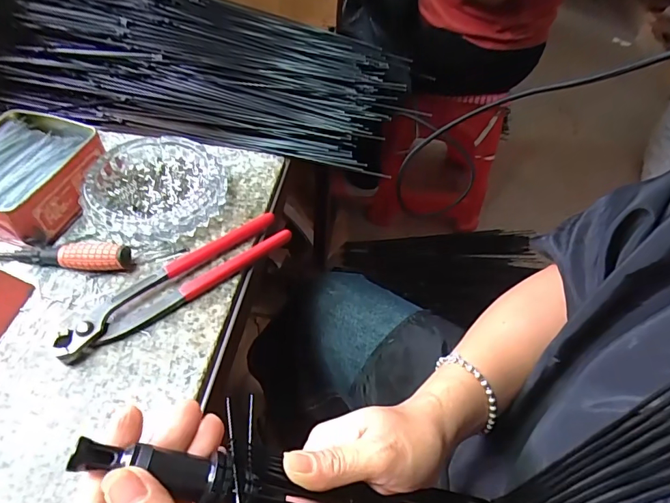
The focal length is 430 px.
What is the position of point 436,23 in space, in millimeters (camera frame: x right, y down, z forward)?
(252, -565, 1063)

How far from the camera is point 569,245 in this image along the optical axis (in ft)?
1.088

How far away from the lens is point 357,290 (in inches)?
20.47

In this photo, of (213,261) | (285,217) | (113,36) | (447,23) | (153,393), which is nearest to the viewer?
(153,393)

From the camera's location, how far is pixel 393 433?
0.245 m

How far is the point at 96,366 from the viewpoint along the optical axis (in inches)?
12.32

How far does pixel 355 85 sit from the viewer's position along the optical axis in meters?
0.536

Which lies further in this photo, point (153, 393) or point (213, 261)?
point (213, 261)

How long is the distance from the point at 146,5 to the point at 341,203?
2.755 feet

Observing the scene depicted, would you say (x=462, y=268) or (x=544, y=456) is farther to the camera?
(x=462, y=268)

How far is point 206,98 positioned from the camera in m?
0.521

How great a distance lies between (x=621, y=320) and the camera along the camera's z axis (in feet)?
0.877

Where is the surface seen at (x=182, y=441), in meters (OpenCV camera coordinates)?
(-0.071, 0.087, 0.198)

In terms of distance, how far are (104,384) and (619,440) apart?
318 mm

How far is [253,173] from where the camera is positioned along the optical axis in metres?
0.452

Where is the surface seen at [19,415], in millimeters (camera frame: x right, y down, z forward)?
(-213, 110, 289)

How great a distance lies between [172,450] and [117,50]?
536 mm

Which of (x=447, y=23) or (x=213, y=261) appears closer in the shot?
(x=213, y=261)

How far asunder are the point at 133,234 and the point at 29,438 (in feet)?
0.541

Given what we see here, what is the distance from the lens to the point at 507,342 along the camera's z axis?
1.044 ft

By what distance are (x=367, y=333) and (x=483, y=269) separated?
1.024 m

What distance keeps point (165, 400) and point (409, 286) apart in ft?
3.767

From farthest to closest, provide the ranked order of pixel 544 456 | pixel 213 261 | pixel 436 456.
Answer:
1. pixel 213 261
2. pixel 544 456
3. pixel 436 456
